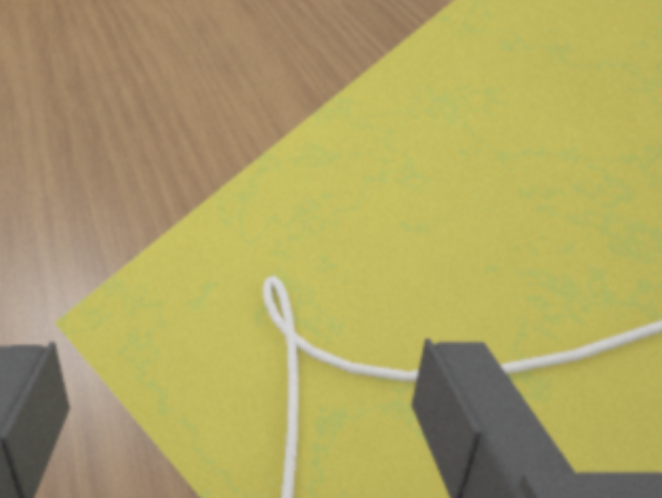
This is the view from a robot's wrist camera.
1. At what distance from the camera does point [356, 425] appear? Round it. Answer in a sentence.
The camera is separated from point [356, 425] by 20 cm.
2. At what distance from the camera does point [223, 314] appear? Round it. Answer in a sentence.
The camera is separated from point [223, 314] by 23 cm.
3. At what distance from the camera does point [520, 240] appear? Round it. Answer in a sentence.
The camera is separated from point [520, 240] by 25 cm.
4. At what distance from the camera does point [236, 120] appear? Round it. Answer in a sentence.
The camera is separated from point [236, 120] by 31 cm.
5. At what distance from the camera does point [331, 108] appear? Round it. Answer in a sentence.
The camera is separated from point [331, 108] by 31 cm.
